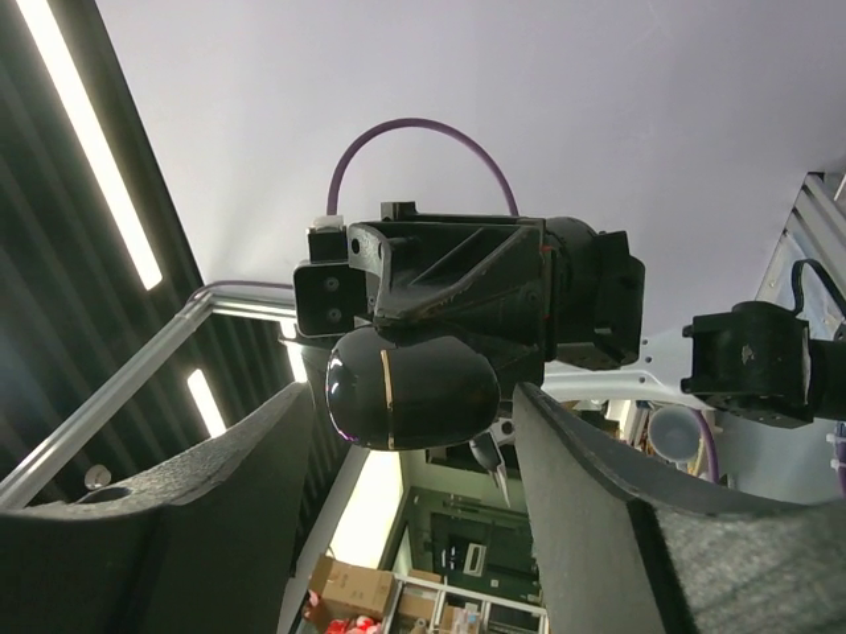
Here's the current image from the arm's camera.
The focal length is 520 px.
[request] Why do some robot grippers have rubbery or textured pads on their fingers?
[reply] The pads add friction so that objects are less likely to slip out.
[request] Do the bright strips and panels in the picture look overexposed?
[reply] Yes, they look washed out.
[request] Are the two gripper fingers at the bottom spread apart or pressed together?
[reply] The two fingers are spread apart, with a gap between them.
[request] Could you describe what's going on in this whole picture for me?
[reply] A tilted view looks out between two dark gripper fingers, with a glossy black rounded object and black robotic hardware with a purple cable in the middle. A pale wall or panel fills the upper right, while a dark ribbed ceiling with strip lights and a metal frame are on the left. Cardboard boxes on shelving can be seen at the bottom.
